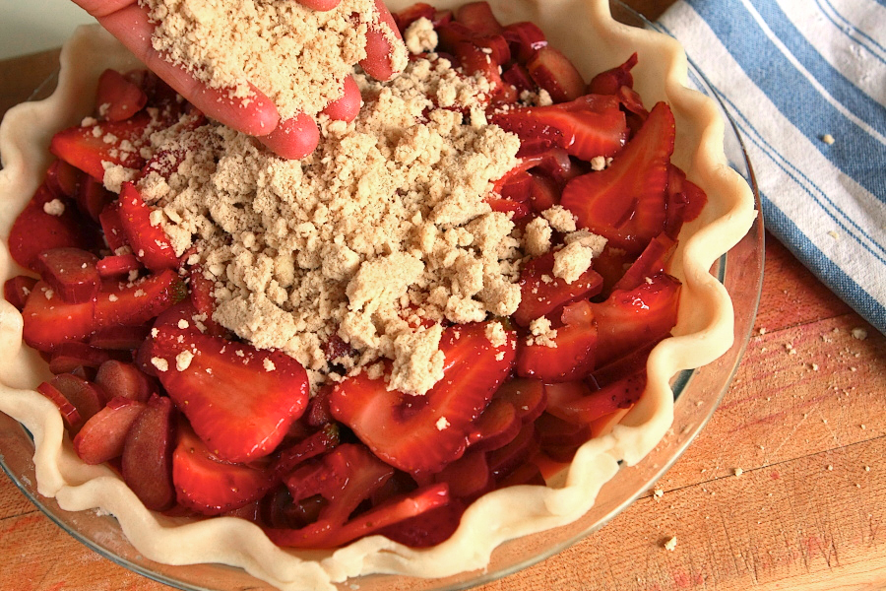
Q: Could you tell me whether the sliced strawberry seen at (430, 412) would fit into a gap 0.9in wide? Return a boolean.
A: False
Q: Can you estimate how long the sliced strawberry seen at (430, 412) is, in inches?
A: 2.0in
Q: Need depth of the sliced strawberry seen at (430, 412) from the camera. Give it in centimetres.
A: 33.7cm
